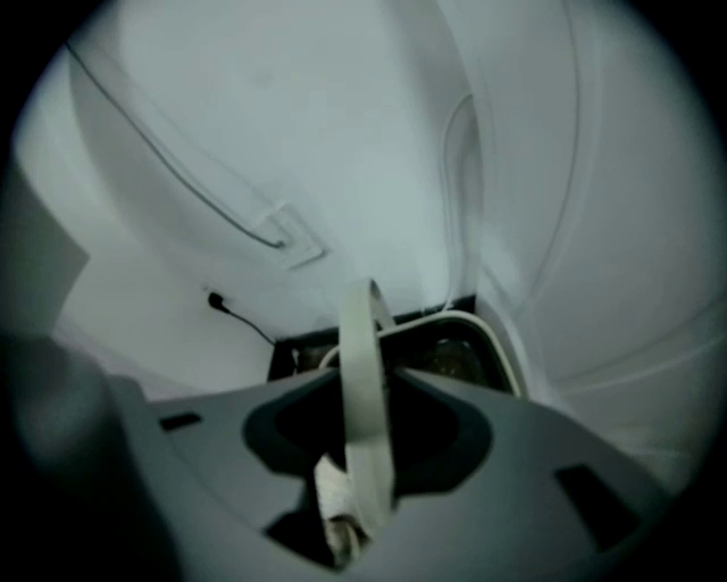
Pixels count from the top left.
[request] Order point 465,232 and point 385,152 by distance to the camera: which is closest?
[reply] point 385,152
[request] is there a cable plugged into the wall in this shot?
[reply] Yes, a dark cable runs to an outlet on the wall.
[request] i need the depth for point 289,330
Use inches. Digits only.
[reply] 18.2
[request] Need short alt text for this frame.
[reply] Fisheye gripper view of a pale corner with cables
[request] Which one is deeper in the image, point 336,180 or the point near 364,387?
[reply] point 336,180
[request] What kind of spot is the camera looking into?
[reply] It's a tight indoor nook with pale walls and a dark area at the bottom.
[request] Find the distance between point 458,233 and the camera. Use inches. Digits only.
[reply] 8.6
